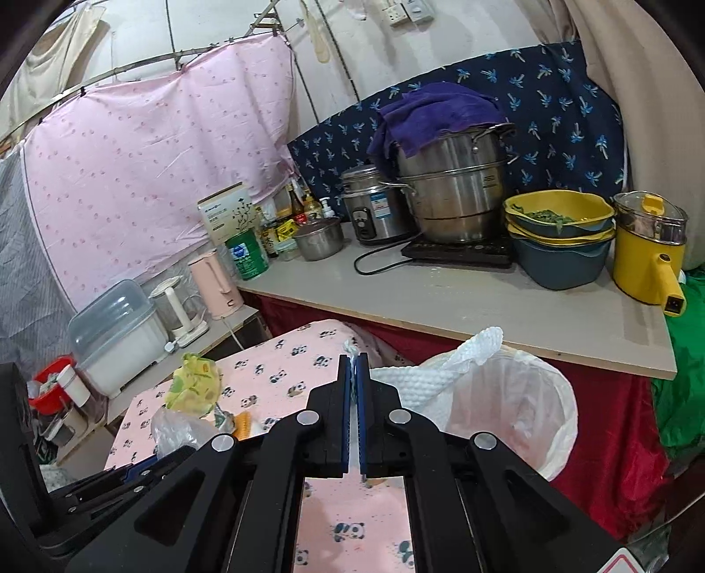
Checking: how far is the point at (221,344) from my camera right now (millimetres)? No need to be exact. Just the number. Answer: 818
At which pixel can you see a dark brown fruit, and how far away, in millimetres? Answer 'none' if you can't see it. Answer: none
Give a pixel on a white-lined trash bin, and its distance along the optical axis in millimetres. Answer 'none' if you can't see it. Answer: (547,423), 281 mm
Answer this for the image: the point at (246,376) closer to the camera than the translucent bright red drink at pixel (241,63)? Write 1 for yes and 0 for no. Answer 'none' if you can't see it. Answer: none
